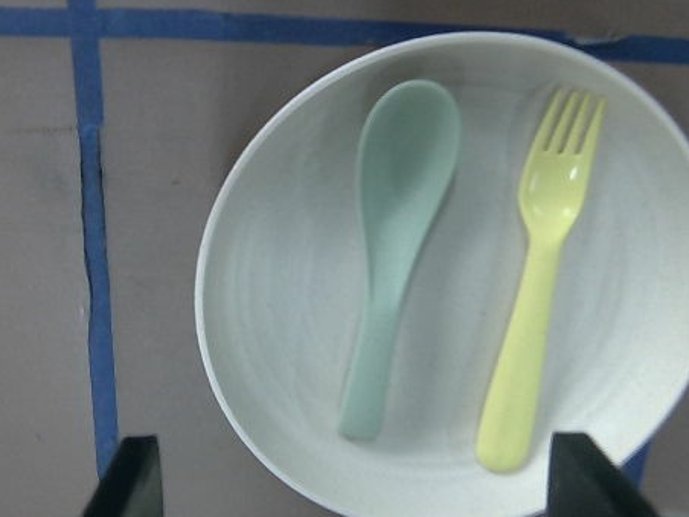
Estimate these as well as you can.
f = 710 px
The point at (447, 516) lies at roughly 307 millimeters from the camera.
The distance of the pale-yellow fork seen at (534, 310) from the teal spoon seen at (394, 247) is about 61 millimeters.
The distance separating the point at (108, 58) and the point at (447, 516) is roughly 230 millimeters.
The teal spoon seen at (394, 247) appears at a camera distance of 288 millimeters.
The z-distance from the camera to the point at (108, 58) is 254 millimeters.
